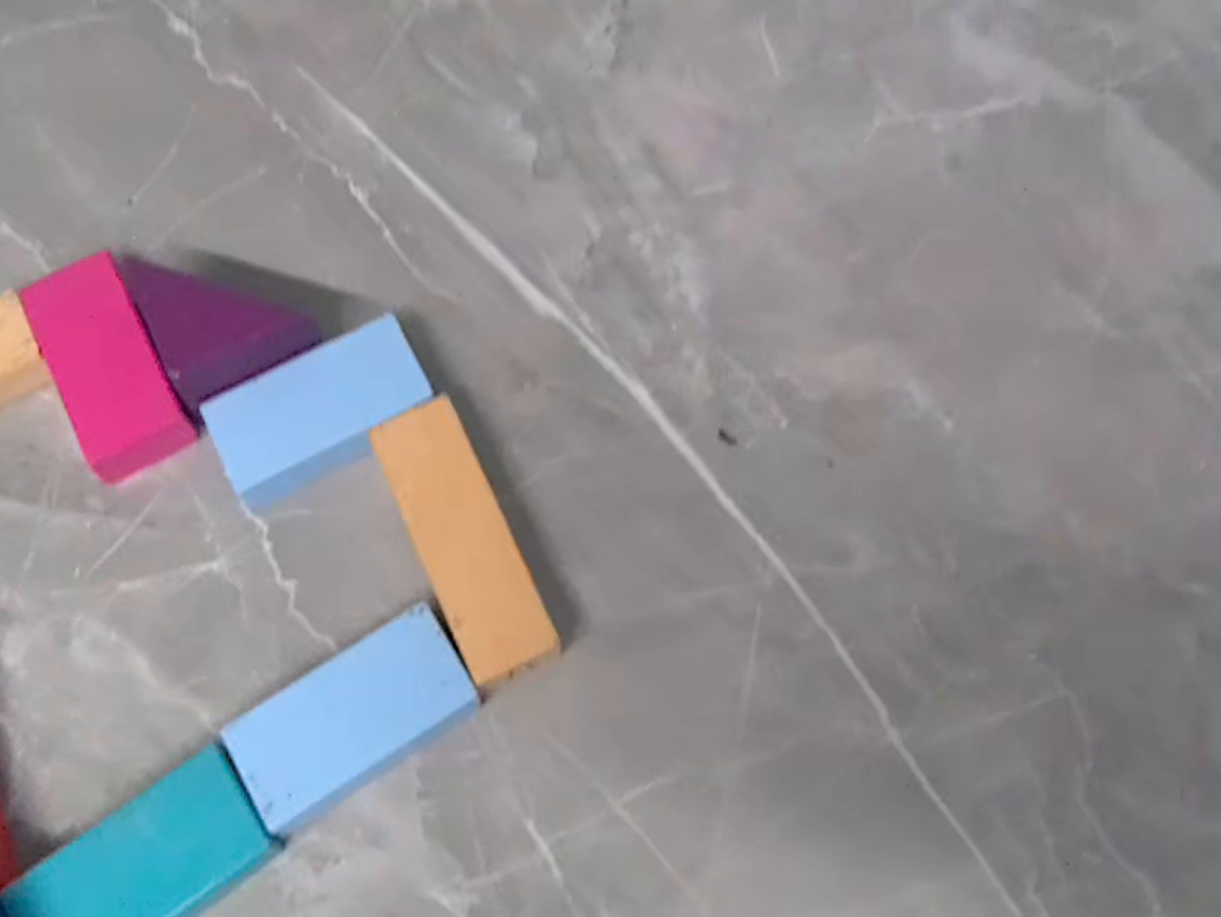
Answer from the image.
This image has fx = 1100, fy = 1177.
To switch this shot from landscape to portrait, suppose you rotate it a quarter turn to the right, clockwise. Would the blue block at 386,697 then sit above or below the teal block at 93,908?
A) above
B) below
B
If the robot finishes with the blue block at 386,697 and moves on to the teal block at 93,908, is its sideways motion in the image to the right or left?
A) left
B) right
A
